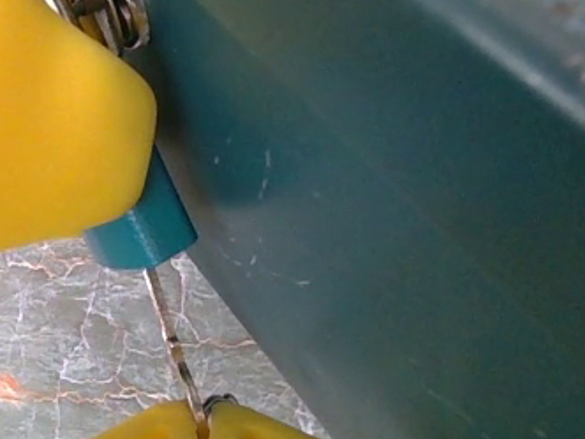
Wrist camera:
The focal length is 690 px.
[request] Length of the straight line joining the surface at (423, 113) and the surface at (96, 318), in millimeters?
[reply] 144 millimeters
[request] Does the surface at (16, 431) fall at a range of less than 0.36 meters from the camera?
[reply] Yes
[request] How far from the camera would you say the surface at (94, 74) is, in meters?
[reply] 0.067 meters
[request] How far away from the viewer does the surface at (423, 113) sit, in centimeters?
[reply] 4.2 centimeters
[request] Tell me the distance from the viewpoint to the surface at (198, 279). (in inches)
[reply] 6.5 inches
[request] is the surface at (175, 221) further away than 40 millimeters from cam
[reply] Yes
